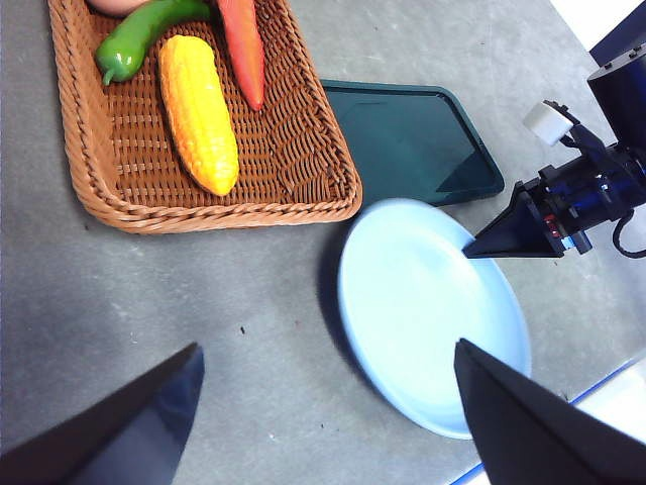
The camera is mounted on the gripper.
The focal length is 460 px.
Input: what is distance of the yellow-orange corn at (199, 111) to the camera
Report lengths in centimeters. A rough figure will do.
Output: 33 centimeters.
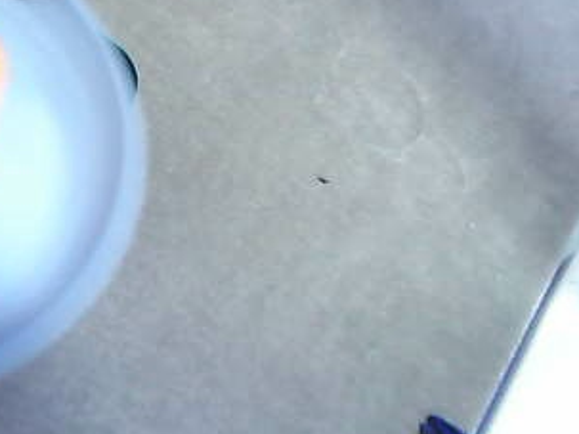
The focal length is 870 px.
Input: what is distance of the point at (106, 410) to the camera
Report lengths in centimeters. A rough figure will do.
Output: 36 centimeters.
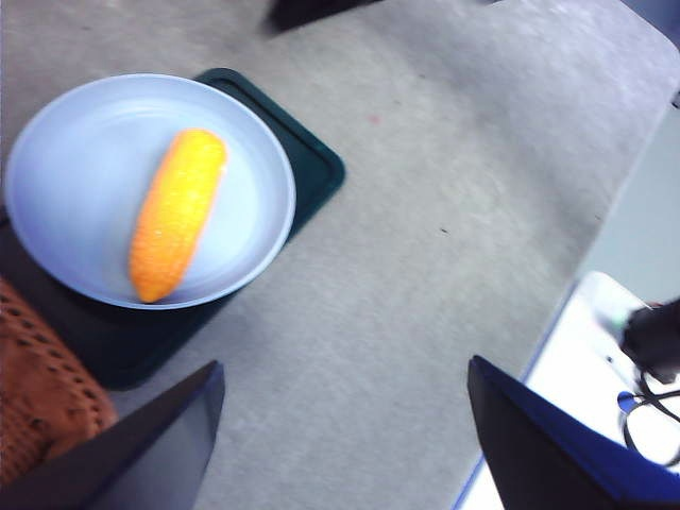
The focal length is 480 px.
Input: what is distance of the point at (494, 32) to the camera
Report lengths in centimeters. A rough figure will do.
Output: 60 centimeters.
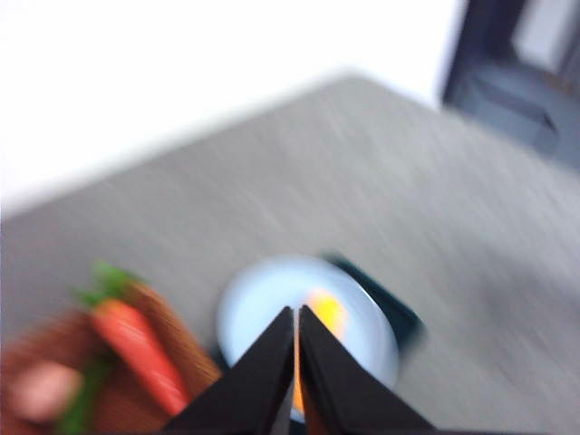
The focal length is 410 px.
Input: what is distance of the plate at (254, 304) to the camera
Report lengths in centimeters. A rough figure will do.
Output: 54 centimeters.
